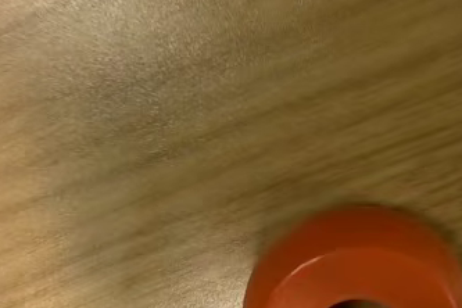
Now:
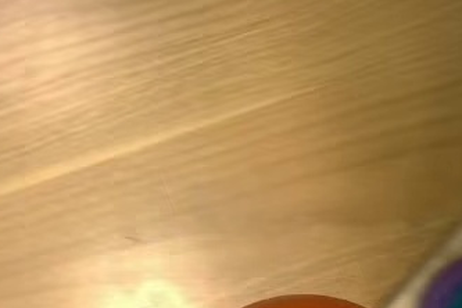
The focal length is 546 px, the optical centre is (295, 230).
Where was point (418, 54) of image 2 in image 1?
out of view
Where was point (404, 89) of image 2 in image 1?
out of view
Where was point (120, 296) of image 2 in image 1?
out of view
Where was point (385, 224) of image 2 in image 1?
out of view
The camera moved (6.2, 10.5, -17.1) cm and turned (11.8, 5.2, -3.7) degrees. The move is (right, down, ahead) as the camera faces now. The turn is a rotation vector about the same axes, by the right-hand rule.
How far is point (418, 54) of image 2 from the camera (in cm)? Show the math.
In image 1: out of view, so can't triangulate
Estimated depth ≈ 28.4 cm
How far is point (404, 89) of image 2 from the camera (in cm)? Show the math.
In image 1: out of view, so can't triangulate
Estimated depth ≈ 28.6 cm
